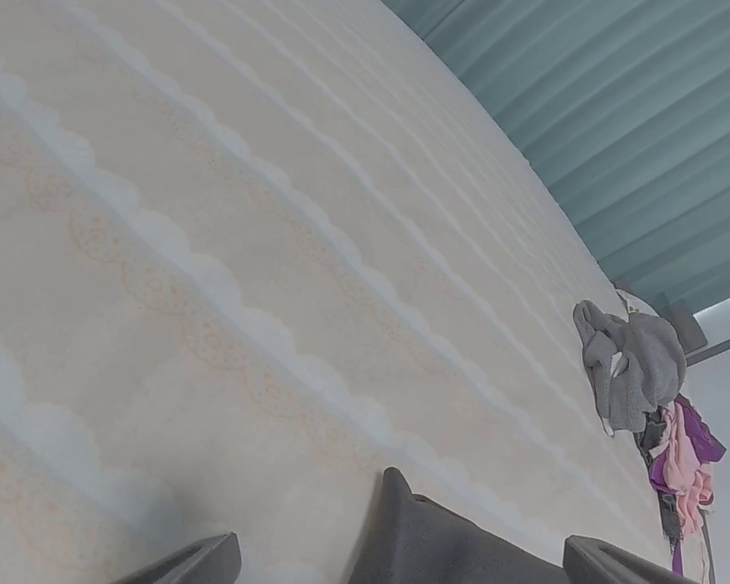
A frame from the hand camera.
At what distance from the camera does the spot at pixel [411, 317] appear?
approx. 0.207 m
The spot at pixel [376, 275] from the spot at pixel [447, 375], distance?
approx. 0.071 m
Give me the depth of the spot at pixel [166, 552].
approx. 0.077 m
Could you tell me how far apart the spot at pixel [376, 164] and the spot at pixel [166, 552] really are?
approx. 0.275 m
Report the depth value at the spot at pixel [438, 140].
approx. 0.444 m
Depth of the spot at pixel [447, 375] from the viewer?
approx. 0.200 m
